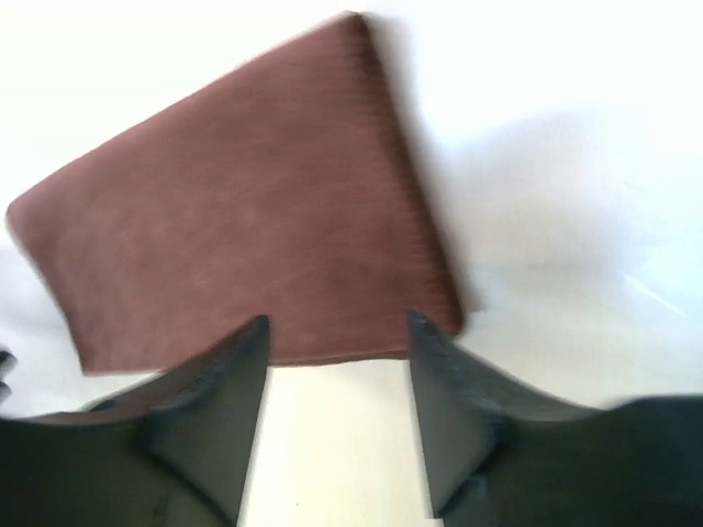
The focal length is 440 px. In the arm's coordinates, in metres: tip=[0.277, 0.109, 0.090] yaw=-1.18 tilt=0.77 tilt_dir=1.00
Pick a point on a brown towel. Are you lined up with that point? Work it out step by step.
Brown towel: pixel (261, 197)
Where the gripper would land, going straight down: (407, 276)
Gap right in the image ≈ -0.083 m
Gap up in the image ≈ 0.033 m
Image right, in the arm's axes = (cos(yaw), sin(yaw)) = (cos(-1.18), sin(-1.18)) = (0.381, -0.925)
Image up, in the arm's axes = (-sin(yaw), cos(yaw)) = (0.925, 0.381)
Move = gap right * image right + gap up * image up = -0.083 * (0.381, -0.925) + 0.033 * (0.925, 0.381) = (-0.001, 0.089) m
New position = tip + move = (0.277, 0.109) + (-0.001, 0.089) = (0.276, 0.198) m
Distance to move = sqrt((-0.001)^2 + 0.089^2) = 0.089 m
Lined up (within 0.02 m)? 0.089 >= 0.02, so no
